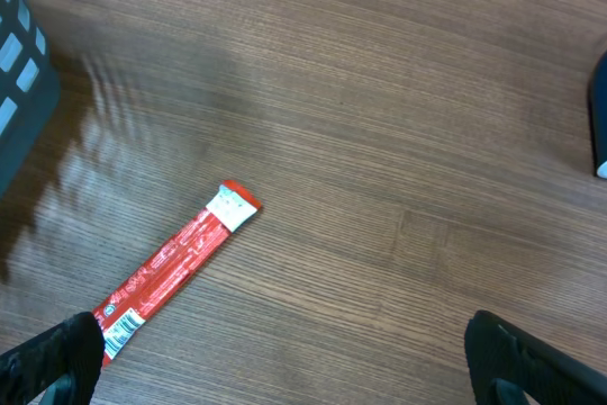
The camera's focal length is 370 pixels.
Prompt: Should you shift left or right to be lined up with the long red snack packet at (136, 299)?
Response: The lateral correction needed for the long red snack packet at (136, 299) is to the left.

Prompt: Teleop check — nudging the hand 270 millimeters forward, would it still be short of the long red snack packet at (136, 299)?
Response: no

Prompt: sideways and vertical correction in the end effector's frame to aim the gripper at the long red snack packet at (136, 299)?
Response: The in-plane displacement from the gripper axis to the long red snack packet at (136, 299) amounts to 101 millimeters to the left and 94 millimeters down.

